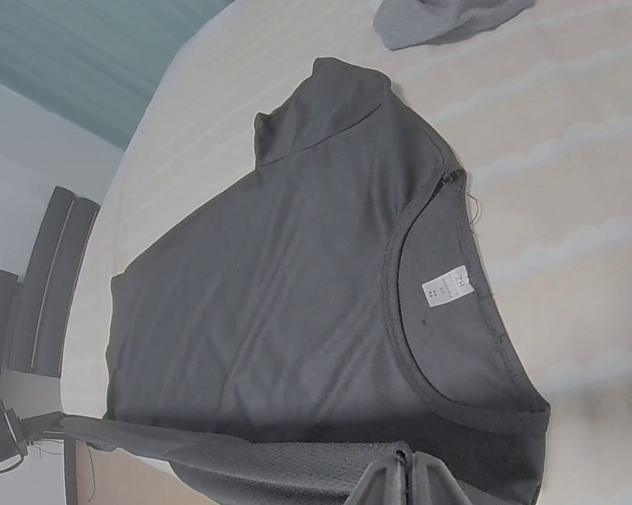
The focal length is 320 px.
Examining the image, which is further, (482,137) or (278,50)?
(278,50)

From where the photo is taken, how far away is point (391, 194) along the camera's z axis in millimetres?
249

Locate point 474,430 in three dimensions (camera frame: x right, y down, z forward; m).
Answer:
(0.088, 0.103, 0.153)

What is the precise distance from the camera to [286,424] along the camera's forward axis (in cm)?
23.5

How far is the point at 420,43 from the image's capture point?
1.026ft

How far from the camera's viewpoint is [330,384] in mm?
224

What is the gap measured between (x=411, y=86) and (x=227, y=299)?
0.283 meters

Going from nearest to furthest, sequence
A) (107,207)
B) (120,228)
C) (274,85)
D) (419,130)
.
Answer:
1. (419,130)
2. (274,85)
3. (120,228)
4. (107,207)

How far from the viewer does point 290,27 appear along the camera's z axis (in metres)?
0.574

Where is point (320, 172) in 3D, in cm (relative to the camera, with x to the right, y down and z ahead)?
(0.3, -7.9, 32.0)

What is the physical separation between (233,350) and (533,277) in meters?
0.267

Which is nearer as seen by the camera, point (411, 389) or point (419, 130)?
point (411, 389)

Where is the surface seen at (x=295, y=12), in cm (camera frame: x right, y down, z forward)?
(-6.6, -49.3, 60.5)

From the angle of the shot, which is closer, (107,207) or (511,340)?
(511,340)

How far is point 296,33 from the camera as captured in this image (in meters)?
0.537

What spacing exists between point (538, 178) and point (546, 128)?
0.046 meters

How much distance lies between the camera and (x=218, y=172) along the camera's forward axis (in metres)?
0.484

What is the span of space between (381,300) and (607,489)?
0.611 feet

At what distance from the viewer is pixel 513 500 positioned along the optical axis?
0.398 ft

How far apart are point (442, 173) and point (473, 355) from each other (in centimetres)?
13.3

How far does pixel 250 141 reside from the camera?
45.9 centimetres

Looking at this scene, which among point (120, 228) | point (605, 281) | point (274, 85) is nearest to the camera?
point (605, 281)

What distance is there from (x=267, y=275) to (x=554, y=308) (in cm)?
24.1
